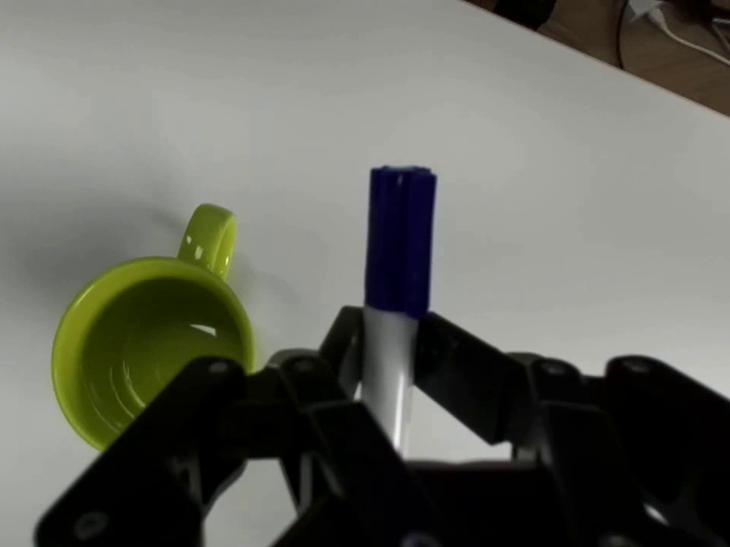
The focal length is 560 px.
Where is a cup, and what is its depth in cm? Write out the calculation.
Position in the image: (68, 356)
Edge pixels: (52, 381), (229, 286)
Apparent size = √((229 − 52)² + (381 − 286)²) = 201 px
Real size ≈ 8.2 cm
Distance from the camera = focal length × real size / apparent size = 560 × 8.2 / 201 = 22.8 cm
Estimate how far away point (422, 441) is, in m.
0.32
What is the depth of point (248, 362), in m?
0.26
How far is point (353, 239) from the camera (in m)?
0.34
